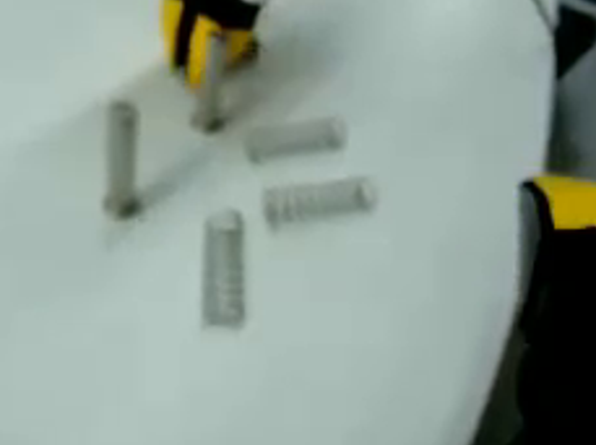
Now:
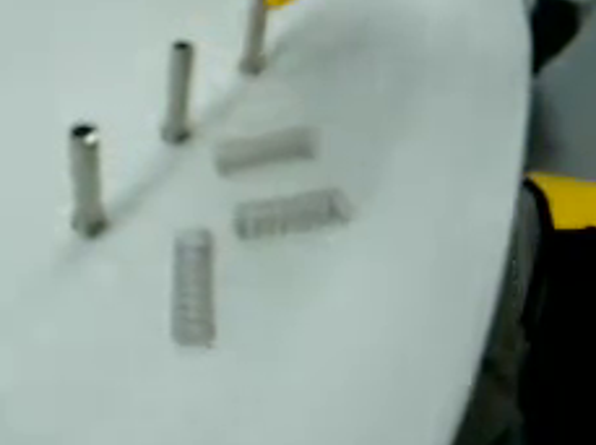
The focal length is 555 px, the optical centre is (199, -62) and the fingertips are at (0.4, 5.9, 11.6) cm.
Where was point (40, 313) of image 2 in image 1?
[69, 292]
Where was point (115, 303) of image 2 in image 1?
[145, 284]
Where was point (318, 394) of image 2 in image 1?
[344, 377]
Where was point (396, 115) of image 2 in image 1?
[422, 110]
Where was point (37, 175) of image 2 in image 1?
[66, 160]
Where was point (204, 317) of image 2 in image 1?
[235, 300]
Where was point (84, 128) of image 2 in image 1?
[121, 108]
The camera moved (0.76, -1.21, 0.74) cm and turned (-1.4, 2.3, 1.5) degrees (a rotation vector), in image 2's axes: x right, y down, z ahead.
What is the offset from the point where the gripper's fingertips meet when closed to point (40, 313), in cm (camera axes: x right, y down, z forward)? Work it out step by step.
Match in image 1: (69, 292)
Lens distortion: too large to triangulate
Depth: about 17.3 cm
Right of the camera: about -6.2 cm
Down from the camera: about 14.6 cm
Offset = (right, down, depth) - fingertips = (-6.2, 14.6, 17.3) - (0.4, 5.9, 11.6) = (-6.6, 8.7, 5.7) cm
Between the fingers? no
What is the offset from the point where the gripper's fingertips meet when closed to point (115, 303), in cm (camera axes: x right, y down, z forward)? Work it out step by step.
Match in image 1: (145, 284)
Lens distortion: too large to triangulate
Depth: about 18.4 cm
Right of the camera: about -3.3 cm
Down from the camera: about 14.5 cm
Offset = (right, down, depth) - fingertips = (-3.3, 14.5, 18.4) - (0.4, 5.9, 11.6) = (-3.7, 8.6, 6.8) cm
Between the fingers? no
